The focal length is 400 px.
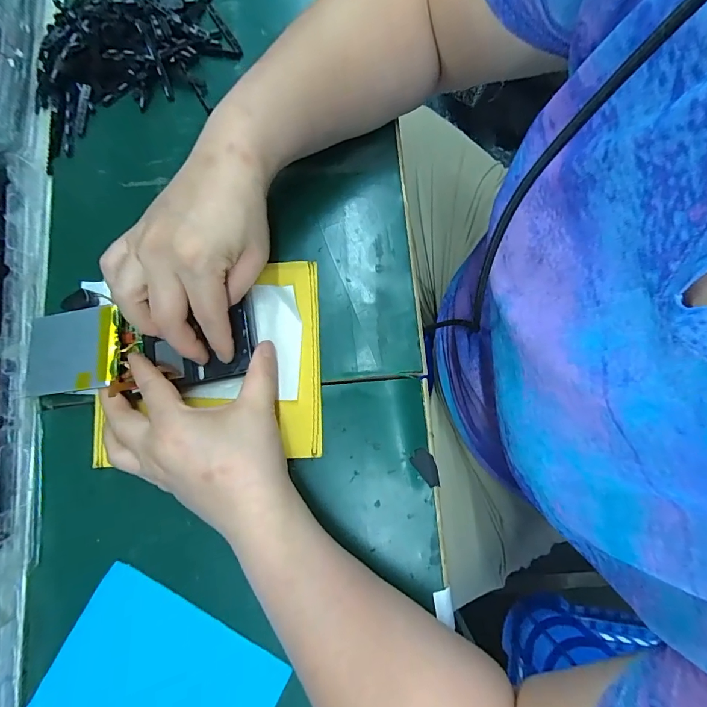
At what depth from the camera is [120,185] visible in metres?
0.347

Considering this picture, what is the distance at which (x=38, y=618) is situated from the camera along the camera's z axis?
11.03 inches

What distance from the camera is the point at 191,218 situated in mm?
241

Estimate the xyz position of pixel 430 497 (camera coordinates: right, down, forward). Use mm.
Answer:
(56, 105, 288)

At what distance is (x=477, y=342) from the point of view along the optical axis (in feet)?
1.141

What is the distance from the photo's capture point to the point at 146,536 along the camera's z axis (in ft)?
0.952

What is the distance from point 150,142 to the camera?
0.359 metres

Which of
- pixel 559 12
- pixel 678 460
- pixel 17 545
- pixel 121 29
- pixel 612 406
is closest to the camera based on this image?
pixel 678 460

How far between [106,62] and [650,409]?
477 mm

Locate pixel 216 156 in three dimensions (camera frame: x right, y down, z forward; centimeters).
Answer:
(-8.5, -12.3, 25.6)

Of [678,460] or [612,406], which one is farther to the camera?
[612,406]

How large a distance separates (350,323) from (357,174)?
0.132 meters

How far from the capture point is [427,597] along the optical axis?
0.909ft

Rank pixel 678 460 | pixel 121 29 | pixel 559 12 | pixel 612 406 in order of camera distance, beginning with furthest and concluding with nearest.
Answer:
1. pixel 121 29
2. pixel 559 12
3. pixel 612 406
4. pixel 678 460

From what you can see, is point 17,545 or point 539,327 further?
point 17,545

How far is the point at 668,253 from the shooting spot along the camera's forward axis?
18.1 cm

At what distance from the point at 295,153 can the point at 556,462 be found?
10.50 inches

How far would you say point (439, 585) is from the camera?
279 mm

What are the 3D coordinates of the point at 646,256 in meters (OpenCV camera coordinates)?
(0.138, -0.045, 0.190)

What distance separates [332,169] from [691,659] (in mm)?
371

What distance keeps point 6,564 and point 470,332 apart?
15.62 inches

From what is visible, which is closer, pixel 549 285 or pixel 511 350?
pixel 549 285
